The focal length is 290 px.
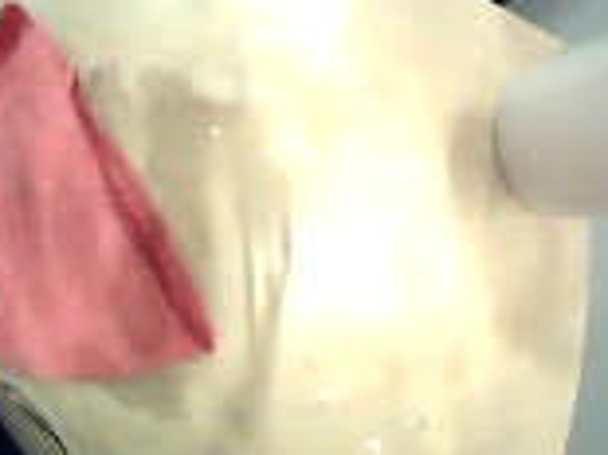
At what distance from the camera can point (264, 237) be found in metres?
0.205

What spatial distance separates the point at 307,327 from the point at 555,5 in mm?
1158

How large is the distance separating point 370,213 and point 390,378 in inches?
5.35

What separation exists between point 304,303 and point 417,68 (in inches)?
7.81

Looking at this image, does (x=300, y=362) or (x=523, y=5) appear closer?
(x=300, y=362)

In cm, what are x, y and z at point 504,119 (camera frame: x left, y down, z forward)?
(-16.9, -8.8, 20.2)

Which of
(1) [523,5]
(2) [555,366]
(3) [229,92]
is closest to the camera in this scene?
(3) [229,92]

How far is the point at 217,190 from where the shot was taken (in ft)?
0.645

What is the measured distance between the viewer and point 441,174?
0.218 m

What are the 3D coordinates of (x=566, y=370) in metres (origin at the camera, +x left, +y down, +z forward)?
(-0.303, 0.226, 0.285)

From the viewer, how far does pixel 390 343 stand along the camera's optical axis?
0.230 meters

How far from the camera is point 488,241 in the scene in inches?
9.20

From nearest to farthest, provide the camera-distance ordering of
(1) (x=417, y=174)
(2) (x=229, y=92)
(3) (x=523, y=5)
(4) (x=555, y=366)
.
(2) (x=229, y=92) → (1) (x=417, y=174) → (4) (x=555, y=366) → (3) (x=523, y=5)

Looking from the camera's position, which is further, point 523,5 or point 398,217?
point 523,5

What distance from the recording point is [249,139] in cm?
19.4

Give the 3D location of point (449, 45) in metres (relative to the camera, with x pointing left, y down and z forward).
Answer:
(-0.118, -0.158, 0.202)

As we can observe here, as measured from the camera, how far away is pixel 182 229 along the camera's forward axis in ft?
0.646

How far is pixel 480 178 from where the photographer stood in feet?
0.737

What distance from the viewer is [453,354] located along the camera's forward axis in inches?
9.54

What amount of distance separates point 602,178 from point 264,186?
0.230 m

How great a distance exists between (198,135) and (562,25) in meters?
1.088

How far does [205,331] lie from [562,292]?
1.160 ft
